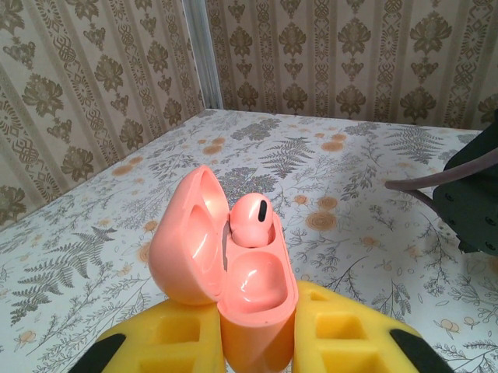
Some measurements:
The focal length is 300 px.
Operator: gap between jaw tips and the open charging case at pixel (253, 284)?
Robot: 1.0 centimeters in a straight line.
